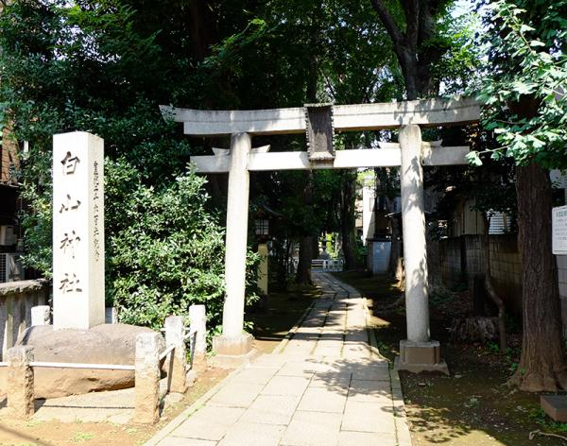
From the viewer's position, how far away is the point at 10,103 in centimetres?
930

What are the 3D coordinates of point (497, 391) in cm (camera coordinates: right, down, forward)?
(324, 255, 706)

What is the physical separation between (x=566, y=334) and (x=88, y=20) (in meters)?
10.7

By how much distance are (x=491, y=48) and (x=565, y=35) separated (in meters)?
1.55

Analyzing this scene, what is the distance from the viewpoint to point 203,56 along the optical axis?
1129cm

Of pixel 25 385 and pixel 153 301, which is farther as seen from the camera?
pixel 153 301

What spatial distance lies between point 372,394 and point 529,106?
4.89m

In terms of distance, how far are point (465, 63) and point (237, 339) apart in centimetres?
1099

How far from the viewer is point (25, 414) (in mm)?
5754

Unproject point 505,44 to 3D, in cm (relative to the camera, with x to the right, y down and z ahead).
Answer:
(262, -211, 551)

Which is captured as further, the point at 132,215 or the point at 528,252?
the point at 132,215

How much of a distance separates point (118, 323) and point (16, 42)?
6595 millimetres

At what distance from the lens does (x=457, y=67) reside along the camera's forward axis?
15.0m

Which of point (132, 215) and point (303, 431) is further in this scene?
point (132, 215)

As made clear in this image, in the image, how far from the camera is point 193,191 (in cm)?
900

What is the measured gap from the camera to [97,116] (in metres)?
9.16

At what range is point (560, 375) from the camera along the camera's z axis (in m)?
6.84

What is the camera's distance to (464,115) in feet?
27.4

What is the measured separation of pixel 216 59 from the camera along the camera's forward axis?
982cm

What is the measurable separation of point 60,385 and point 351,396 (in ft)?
13.5

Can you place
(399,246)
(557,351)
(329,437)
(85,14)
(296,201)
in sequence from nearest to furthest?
(329,437), (557,351), (85,14), (296,201), (399,246)

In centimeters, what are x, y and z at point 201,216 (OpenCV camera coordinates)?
(-164, -12, 938)

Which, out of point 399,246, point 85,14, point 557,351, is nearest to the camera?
point 557,351
